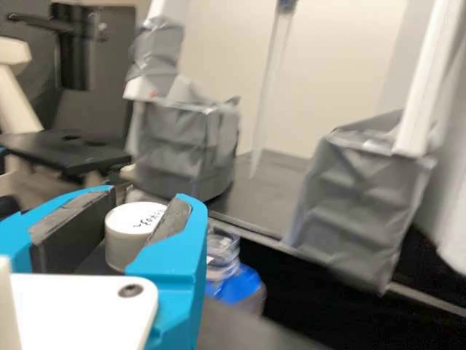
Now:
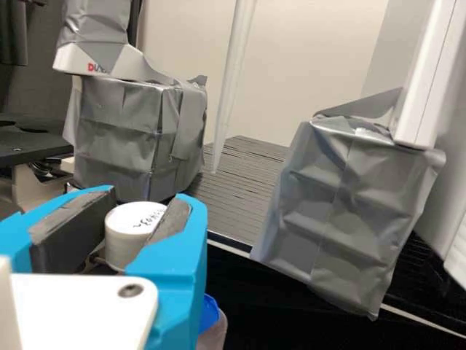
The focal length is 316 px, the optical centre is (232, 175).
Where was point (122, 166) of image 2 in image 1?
[175, 173]
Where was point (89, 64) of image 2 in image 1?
[151, 92]
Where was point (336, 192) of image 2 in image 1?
[349, 191]
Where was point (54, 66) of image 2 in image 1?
[125, 96]
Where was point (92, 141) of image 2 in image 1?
[151, 152]
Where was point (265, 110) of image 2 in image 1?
[287, 122]
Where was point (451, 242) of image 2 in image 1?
[443, 230]
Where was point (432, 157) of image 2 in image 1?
[421, 165]
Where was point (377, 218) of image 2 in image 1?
[382, 211]
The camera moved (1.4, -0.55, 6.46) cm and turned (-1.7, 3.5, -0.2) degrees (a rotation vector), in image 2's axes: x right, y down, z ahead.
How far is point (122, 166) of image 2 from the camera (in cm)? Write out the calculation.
Match in image 1: (175, 173)
Lens distortion: small
With the camera's turn undone = (175, 173) rotated by (1.7, -3.5, 0.2) degrees = (155, 163)
Disparity in x = 155 - 122 = 33 px
Pixels from centre = 155 - 232 = -77 px
Depth = (focal length * move right - pixels from centre * move ahead) / disparity = (316 * 1.4 - (-77) * 6.46) / 33 = (442.4 - (-497.42)) / 33 = 939.82 / 33 = 28.5 cm
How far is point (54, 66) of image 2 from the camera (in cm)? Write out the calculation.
Match in image 1: (125, 96)
Lens distortion: small
With the camera's turn undone = (125, 96) rotated by (1.7, -3.5, 0.2) degrees = (102, 84)
Disparity in x = 102 - 54 = 48 px
Pixels from centre = 102 - 232 = -130 px
Depth = (focal length * move right - pixels from centre * move ahead) / disparity = (316 * 1.4 - (-130) * 6.46) / 48 = (442.4 - (-839.8)) / 48 = 1282.2 / 48 = 26.7 cm
